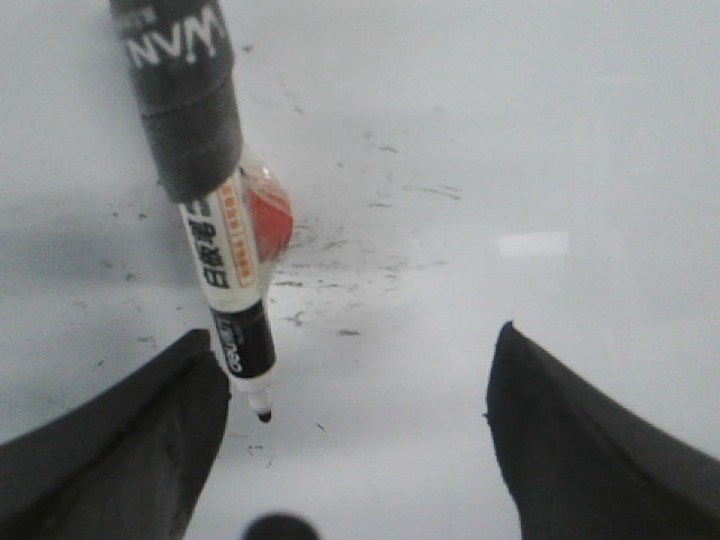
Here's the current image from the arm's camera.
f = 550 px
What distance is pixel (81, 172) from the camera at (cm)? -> 14.6 cm
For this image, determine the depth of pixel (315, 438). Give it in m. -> 0.233 m
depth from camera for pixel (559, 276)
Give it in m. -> 0.185 m
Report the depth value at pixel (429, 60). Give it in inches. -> 5.3 in
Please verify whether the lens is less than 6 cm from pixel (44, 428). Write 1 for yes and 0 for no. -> 0
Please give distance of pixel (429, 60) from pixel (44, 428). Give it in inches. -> 4.3 in
